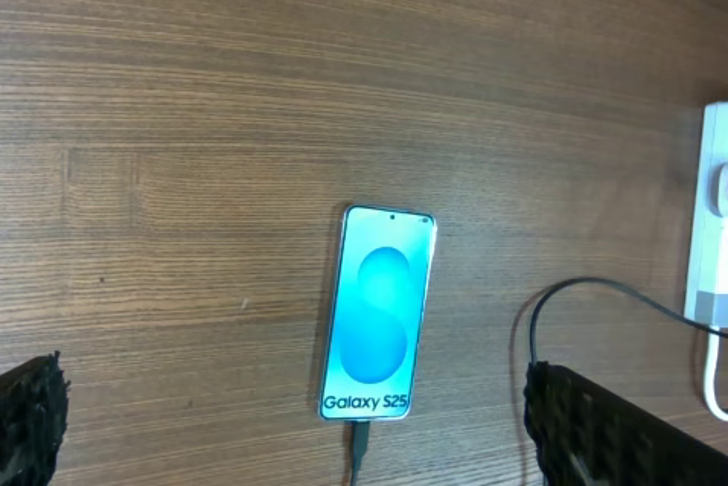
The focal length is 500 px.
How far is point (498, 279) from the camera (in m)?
0.382
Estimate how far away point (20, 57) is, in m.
0.261
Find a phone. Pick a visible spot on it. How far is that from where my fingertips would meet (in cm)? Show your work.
Where the fingertips would meet: pixel (300, 388), depth ~ 9.5 cm
Phone: pixel (387, 235), depth ~ 33.5 cm
Ahead = object depth - fingertip depth = 33.5 - 9.5 = 24.0 cm
Right of the fingertips ~ 5.6 cm
Down from the fingertips ~ -1.9 cm
Distance = sqrt(ahead**2 + right**2 + down**2) = sqrt(24.0**2 + 5.6**2 + (-1.9)**2) = 24.7 cm
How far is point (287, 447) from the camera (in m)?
0.330
